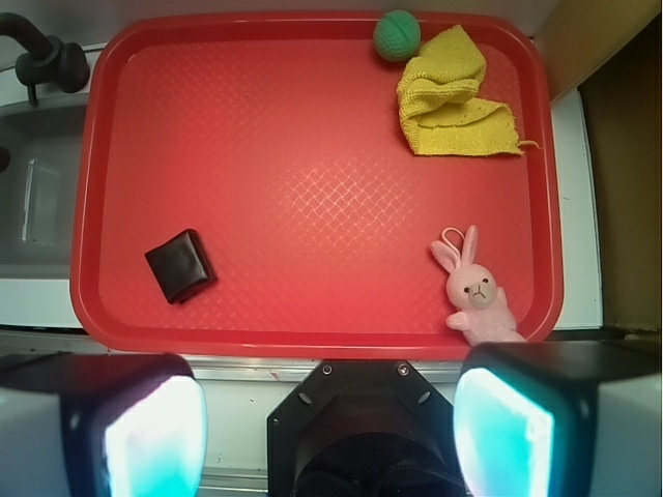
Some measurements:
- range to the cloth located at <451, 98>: 27.8 cm
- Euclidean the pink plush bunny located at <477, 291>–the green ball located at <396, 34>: 22.0 cm
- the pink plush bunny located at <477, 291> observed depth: 26.7 cm
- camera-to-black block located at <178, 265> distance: 28.0 cm
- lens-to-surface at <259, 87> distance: 31.1 cm
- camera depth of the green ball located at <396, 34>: 27.4 cm
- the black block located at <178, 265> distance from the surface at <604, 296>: 37.6 cm
